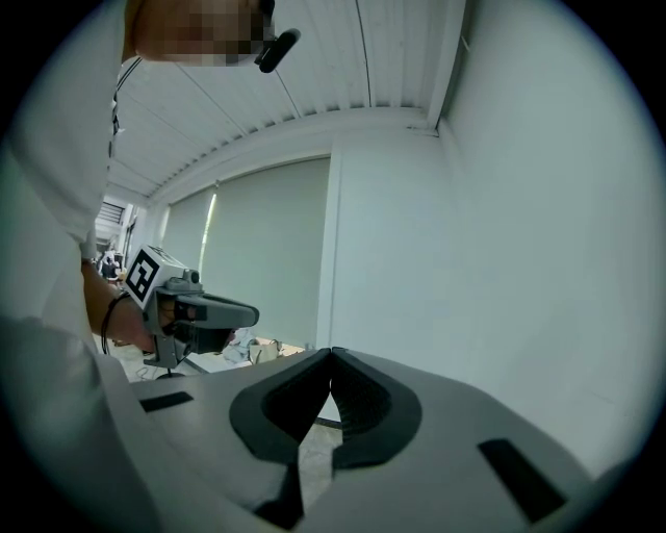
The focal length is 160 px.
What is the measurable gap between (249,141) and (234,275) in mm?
1717

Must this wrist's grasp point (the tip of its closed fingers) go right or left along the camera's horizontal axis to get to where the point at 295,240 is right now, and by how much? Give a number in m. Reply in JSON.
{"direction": "left", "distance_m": 0.375}

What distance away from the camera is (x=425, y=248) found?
3.587 ft

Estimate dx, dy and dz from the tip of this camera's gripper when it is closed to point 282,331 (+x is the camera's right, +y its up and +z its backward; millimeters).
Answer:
(-495, -583, -1339)

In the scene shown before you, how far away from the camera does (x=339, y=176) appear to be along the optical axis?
4.313 ft

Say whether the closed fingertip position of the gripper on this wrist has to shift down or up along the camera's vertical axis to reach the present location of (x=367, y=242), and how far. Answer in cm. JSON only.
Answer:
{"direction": "up", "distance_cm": 24.6}

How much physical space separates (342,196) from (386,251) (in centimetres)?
60.1

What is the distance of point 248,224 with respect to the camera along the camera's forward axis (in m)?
1.70

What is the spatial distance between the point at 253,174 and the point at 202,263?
1426mm

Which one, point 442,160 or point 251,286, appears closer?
point 442,160

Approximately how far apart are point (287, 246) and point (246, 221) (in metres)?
0.71

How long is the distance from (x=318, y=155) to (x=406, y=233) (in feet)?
4.34

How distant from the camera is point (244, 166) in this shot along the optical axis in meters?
1.77

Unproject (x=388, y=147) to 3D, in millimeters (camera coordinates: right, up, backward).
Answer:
(530, 1153, -1257)

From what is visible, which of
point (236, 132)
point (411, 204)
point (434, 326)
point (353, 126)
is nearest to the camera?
point (434, 326)

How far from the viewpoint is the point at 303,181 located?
159.9 cm

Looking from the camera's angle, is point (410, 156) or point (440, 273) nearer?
point (440, 273)

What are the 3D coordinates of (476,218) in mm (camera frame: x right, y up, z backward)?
(1020, 351, -874)

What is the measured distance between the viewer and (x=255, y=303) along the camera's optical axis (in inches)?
61.09

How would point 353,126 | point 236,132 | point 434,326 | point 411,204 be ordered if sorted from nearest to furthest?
point 434,326
point 411,204
point 353,126
point 236,132

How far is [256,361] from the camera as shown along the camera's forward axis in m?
1.25

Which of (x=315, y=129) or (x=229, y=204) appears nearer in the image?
(x=315, y=129)

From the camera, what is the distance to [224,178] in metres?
1.92

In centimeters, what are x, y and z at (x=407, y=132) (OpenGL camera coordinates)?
(75.8, 138.1, -123.9)

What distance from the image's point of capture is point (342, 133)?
1.38 meters

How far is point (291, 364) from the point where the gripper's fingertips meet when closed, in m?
0.03

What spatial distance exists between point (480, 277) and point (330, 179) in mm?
1430
